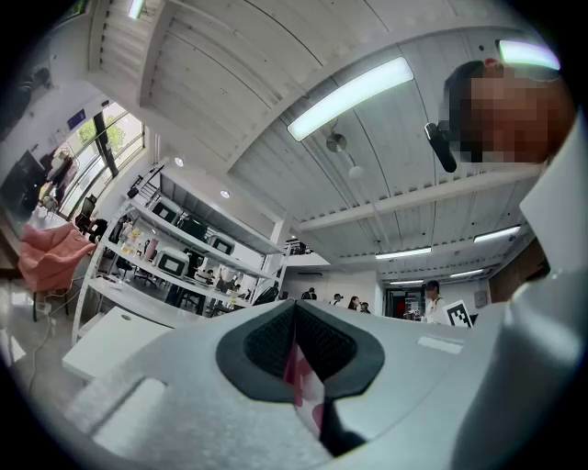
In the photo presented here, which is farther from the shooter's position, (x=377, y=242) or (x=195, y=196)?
(x=377, y=242)

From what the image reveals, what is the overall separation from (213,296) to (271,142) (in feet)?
6.748

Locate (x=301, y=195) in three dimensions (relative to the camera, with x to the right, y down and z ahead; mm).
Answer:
(154, -710, 2534)

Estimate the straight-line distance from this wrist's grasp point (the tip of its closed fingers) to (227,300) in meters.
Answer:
1.576

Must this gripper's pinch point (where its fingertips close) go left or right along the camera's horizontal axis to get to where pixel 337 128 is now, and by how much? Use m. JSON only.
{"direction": "right", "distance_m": 0.523}

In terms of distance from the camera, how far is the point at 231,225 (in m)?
1.740

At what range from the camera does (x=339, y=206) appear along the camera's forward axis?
8.310 feet

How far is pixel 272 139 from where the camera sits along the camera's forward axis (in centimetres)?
170.7

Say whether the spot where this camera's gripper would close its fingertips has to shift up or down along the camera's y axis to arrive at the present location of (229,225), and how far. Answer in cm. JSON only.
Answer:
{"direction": "up", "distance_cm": 15.6}

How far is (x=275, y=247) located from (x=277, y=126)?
1666mm

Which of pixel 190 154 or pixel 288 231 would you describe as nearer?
pixel 190 154

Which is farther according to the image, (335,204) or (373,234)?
(373,234)

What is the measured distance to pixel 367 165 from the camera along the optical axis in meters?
1.710

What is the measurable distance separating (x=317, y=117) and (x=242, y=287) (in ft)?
16.490

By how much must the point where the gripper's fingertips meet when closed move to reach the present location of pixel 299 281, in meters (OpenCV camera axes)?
(0.285, 2.159, 6.027)

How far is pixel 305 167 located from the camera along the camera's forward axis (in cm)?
200.0

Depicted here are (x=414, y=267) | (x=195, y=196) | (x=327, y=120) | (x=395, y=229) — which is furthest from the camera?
(x=414, y=267)

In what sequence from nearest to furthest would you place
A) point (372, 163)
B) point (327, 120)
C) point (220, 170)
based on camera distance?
point (327, 120), point (372, 163), point (220, 170)

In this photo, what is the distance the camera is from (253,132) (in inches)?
57.06

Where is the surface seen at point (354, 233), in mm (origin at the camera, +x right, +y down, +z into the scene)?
(1451, 14, 3170)

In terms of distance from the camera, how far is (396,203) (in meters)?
1.918

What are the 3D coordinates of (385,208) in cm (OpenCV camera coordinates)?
(150.6, -39.8, 202.2)

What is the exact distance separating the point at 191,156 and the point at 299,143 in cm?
174.2

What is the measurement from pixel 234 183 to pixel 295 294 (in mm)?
5280

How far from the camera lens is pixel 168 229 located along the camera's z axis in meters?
1.055

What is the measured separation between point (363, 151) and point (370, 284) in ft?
15.065

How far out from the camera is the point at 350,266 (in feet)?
16.236
